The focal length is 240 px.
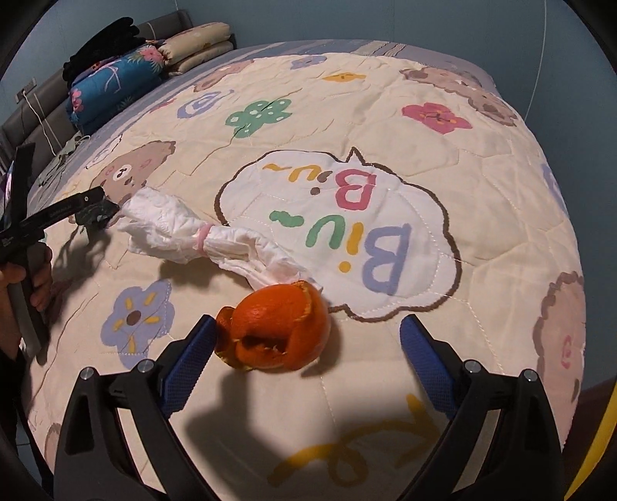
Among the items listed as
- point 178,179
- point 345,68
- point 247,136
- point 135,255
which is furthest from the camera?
point 345,68

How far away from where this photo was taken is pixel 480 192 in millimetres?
154

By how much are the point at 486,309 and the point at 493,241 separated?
52mm

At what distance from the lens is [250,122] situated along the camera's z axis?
0.26m

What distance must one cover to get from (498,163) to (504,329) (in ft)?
0.55

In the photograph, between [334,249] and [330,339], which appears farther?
[334,249]

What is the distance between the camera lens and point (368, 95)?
10.38 inches

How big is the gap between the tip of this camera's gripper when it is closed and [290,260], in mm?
33

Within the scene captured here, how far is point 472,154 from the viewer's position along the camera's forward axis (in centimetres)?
18.0

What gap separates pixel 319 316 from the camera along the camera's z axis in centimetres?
10.6

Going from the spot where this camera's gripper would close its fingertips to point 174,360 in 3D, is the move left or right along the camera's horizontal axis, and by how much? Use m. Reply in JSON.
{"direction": "left", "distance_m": 0.052}

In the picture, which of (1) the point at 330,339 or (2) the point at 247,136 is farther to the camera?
(2) the point at 247,136

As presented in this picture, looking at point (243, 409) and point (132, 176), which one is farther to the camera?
point (132, 176)

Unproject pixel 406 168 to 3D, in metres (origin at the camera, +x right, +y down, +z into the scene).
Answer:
(0.082, -0.070, 0.182)

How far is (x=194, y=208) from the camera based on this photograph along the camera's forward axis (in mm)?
194

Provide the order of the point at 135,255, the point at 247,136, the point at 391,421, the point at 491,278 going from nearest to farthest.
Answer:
the point at 391,421
the point at 491,278
the point at 135,255
the point at 247,136

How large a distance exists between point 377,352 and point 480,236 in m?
0.11

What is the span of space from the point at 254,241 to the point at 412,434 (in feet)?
0.45

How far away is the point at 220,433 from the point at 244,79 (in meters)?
0.56

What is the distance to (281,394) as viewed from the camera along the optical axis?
10.5cm

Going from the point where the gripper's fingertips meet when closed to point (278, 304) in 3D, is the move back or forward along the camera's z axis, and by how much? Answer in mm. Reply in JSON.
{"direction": "back", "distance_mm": 22}

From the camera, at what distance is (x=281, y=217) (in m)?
0.17

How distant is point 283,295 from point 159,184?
0.740 ft

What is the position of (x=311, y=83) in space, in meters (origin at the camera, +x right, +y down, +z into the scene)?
(0.003, -0.268, 0.312)

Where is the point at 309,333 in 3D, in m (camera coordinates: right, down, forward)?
(0.000, 0.037, 0.103)

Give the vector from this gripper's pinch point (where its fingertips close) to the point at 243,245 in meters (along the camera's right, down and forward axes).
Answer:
(-0.040, -0.039, 0.006)

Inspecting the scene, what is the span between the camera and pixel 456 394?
0.06 m
